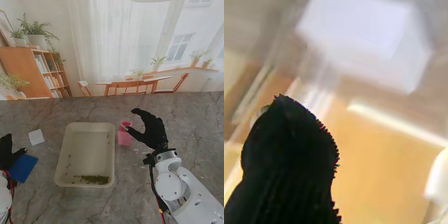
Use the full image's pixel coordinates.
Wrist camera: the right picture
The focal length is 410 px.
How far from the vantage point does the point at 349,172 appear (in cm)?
48.9

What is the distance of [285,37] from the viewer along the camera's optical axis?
38.1 centimetres

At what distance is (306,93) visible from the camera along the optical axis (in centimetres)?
52.4

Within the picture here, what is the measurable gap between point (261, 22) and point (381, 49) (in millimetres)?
178

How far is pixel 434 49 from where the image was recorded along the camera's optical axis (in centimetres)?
25.2

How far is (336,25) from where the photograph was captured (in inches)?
8.89

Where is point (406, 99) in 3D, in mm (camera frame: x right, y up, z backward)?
(69, 12, -398)

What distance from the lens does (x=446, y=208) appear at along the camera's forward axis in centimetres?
48.0

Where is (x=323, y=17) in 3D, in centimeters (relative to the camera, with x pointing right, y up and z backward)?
(-0.5, 5.0, -23.0)

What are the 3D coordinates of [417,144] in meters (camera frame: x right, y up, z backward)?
(0.104, -0.041, -0.512)

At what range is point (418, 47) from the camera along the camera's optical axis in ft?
0.766

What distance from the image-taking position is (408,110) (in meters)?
0.437

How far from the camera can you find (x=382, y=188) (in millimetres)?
484
